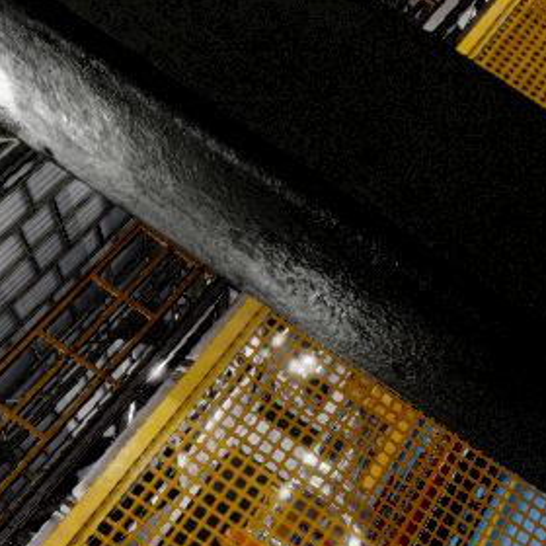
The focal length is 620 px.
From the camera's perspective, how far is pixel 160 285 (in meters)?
18.3

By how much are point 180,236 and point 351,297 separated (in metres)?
0.40

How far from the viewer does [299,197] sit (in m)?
0.99

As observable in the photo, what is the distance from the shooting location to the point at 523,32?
10.7 ft

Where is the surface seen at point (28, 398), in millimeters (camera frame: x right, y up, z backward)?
(-2864, -1577, -7597)

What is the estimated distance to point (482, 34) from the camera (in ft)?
10.4

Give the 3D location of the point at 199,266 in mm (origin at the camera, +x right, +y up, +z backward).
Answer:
(-937, -17, -8782)

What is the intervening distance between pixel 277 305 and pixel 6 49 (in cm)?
62

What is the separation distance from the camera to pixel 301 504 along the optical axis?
32.3 ft

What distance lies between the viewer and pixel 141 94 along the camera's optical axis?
1.06 meters

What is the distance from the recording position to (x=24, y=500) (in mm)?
6909

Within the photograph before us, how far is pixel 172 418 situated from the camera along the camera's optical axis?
205cm

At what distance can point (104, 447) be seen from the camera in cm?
848

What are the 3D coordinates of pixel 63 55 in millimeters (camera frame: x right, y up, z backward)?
(-317, 318, -1108)

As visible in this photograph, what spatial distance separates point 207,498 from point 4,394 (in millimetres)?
7609
